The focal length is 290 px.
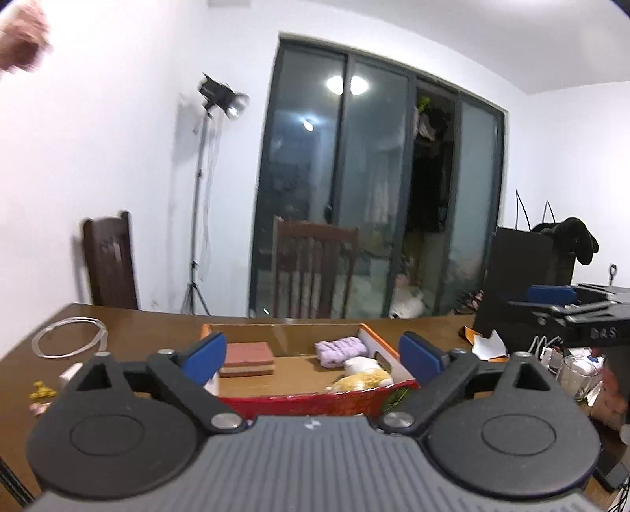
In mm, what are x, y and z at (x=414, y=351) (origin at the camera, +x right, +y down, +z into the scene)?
(44, 39, 121)

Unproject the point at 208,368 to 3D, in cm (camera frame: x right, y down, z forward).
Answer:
(-4.6, 4.6, 11.8)

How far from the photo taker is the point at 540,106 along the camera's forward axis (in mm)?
2303

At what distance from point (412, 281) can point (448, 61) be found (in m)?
2.135

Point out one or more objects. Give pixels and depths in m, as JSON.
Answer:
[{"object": "pink sponge", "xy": [247, 356], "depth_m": 0.499}, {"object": "purple cloth", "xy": [340, 350], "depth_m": 0.558}]

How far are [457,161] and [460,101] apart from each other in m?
0.611

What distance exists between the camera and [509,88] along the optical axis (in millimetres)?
2208

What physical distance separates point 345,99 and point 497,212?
72.72 inches

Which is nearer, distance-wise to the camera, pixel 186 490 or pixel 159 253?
pixel 186 490

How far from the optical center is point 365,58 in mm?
1934

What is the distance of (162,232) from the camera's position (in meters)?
1.694

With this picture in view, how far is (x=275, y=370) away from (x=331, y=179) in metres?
1.859

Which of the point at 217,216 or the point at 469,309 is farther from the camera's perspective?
the point at 469,309

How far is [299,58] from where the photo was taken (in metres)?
1.875

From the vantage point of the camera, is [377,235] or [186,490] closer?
[186,490]

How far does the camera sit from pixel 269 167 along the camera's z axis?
2037 mm

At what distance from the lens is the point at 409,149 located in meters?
2.194

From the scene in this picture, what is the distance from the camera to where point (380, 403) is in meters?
0.392
